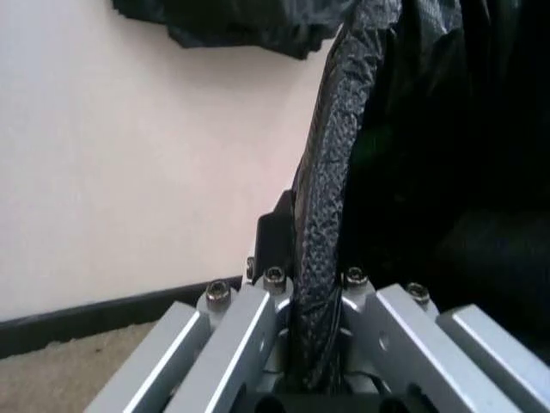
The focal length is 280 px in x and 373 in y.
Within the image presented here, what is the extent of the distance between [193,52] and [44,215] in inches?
11.47

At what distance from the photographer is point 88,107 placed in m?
0.388

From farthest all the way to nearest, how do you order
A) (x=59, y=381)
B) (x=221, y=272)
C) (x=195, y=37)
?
(x=221, y=272)
(x=59, y=381)
(x=195, y=37)

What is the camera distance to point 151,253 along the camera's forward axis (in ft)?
1.641

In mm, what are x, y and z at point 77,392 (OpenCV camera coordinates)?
(-307, 211, 425)

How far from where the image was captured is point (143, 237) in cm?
48.5

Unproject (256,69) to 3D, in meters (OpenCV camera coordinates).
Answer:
(-0.031, -0.179, 0.465)

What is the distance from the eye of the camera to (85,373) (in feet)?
1.467

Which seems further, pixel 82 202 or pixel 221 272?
pixel 221 272

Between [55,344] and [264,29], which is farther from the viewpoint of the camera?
[55,344]

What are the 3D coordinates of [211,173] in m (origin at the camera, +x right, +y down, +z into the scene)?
(-0.113, -0.050, 0.496)

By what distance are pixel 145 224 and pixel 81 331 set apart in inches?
7.37

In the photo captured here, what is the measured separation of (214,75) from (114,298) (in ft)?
1.144

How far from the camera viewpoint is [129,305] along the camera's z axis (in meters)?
0.510

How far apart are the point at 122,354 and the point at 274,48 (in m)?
0.462

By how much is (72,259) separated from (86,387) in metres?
0.154

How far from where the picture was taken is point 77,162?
0.405m

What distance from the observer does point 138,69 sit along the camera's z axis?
1.301ft

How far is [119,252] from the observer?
0.476 metres

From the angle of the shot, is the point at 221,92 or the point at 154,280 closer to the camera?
the point at 221,92

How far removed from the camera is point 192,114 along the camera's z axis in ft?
1.468

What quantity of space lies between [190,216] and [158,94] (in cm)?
16.8

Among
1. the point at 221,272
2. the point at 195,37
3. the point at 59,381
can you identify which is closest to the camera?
the point at 195,37
